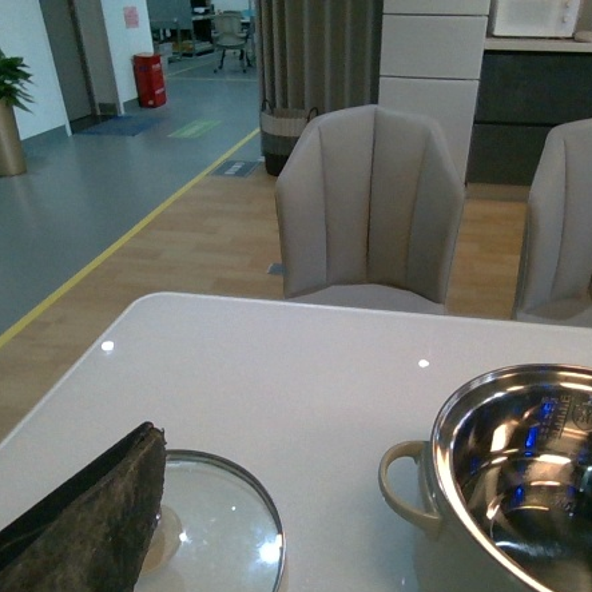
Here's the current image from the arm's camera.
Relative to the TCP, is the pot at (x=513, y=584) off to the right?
yes

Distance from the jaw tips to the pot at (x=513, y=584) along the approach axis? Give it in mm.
113

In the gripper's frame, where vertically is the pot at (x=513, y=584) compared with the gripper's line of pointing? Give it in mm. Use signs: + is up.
-210

